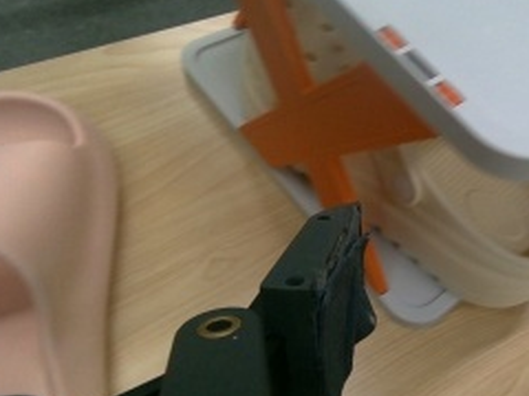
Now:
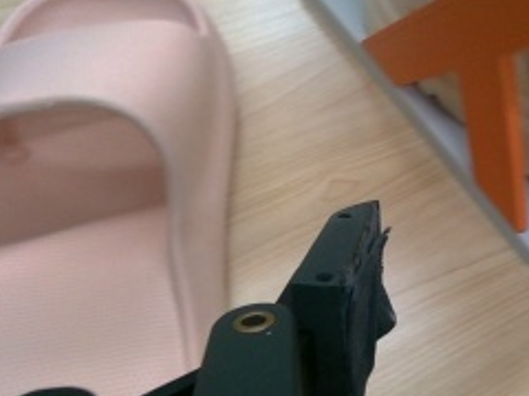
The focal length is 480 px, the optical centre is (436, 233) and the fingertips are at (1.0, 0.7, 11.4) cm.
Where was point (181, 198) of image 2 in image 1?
[47, 303]
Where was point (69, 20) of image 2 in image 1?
out of view
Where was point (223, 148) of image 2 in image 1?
[103, 243]
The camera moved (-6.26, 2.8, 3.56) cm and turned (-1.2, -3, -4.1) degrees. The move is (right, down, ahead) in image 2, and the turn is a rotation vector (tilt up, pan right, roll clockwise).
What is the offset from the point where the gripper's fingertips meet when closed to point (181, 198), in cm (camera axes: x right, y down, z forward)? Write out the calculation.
Same point in image 1: (47, 303)
Lens distortion: small
Without the rotation = (47, 303) rotated by (1.2, 3, 4.1) degrees = (84, 264)
Disparity in x = 84 - 181 = -97 px
Pixels from centre = 84 - 436 = -352 px
Depth = (focal length * move right - pixels from centre * move ahead) / disparity = (480 * (-6.26) - (-352) * 3.56) / (-97) = (-3004.8 - (-1253.12)) / (-97) = -1751.68 / (-97) = 18.1 cm
Right of the camera = (x - centre x) * depth / focal length = (181 - 436) * 18.1 / 480 = -9.6 cm
Down from the camera = (y - centre y) * depth / focal length = (198 - 233) * 18.1 / 480 = -1.3 cm
Offset = (right, down, depth) - fingertips = (-9.6, -1.3, 18.1) - (1.0, 0.7, 11.4) = (-10.6, -2.0, 6.7) cm
Between the fingers? no
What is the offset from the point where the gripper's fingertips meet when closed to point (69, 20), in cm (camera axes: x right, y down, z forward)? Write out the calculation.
Same point in image 1: out of view, so can't triangulate
Depth by eye ~ 22.3 cm
Right of the camera ~ -17.3 cm
Down from the camera ~ -10.0 cm
Offset = (right, down, depth) - fingertips = (-17.3, -10.0, 22.3) - (1.0, 0.7, 11.4) = (-18.3, -10.7, 10.9) cm
Between the fingers? no
